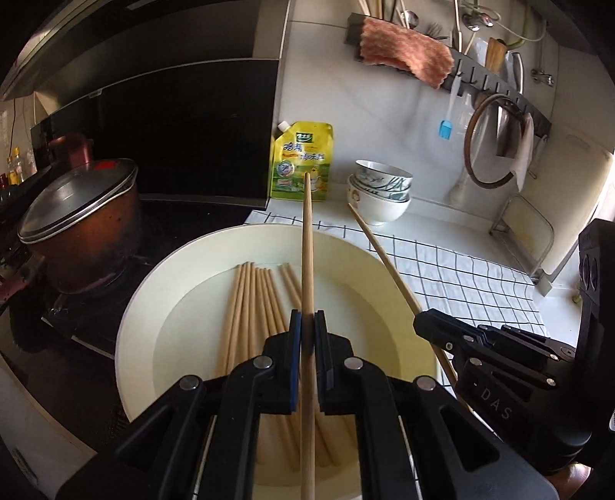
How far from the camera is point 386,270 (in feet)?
0.84

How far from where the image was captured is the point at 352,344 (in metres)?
0.24

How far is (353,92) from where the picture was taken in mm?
390

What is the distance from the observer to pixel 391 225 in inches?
19.33

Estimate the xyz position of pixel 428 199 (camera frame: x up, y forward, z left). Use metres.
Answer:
(0.151, 0.538, -0.312)

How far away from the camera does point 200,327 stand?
22.5 cm

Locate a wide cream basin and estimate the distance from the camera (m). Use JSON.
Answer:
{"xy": [149, 292], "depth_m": 0.194}

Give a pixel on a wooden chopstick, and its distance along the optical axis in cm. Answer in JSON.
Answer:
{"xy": [307, 246], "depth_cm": 15.5}

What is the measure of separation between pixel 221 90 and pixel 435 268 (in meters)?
0.51

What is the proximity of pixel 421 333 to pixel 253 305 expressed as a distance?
177mm

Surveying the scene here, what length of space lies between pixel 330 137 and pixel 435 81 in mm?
251

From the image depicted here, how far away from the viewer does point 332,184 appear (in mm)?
511

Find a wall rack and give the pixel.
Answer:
(480, 77)

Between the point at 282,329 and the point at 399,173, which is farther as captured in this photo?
the point at 399,173

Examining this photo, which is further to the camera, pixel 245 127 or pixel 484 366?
pixel 245 127

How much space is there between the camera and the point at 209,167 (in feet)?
1.37

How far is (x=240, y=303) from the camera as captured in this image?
0.25 metres

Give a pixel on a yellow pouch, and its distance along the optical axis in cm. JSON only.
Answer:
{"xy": [301, 162], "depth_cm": 47.0}

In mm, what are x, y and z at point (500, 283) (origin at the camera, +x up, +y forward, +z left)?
(-55, 387, -426)

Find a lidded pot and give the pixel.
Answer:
(80,215)

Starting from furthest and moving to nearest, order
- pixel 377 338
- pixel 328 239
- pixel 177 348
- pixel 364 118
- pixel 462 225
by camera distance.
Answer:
pixel 462 225 > pixel 364 118 > pixel 328 239 > pixel 377 338 > pixel 177 348

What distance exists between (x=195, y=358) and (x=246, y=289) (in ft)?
0.33
